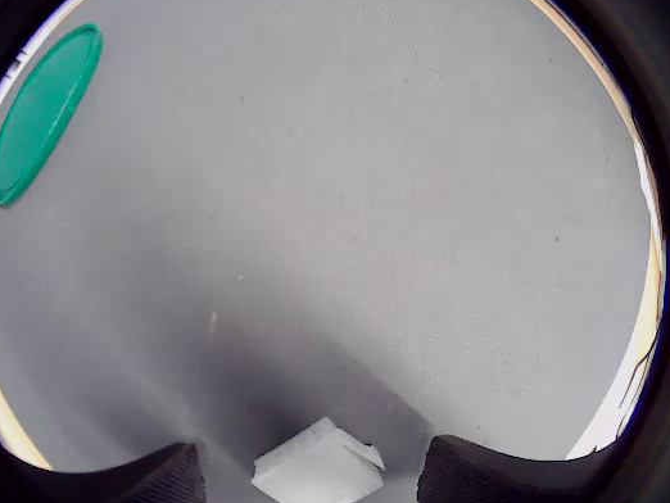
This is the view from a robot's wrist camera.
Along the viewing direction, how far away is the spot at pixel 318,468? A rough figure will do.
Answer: 7 centimeters.
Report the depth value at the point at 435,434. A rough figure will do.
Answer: 8 centimeters.
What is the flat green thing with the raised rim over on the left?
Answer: It looks like a green plastic lid, partly cut off by the edge of the view.
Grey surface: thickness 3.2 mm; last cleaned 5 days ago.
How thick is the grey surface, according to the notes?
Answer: The grey surface is listed as 3.2 mm thick.
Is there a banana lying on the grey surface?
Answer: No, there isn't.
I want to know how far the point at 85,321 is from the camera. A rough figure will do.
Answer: 7 centimeters.
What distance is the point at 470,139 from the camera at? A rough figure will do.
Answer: 8 centimeters.
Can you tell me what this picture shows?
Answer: A wide-angle view from a gripper shows a plain grey surface with a green rimmed object at the left and a white, papery-looking item between two dark gripper fingers at the bottom.
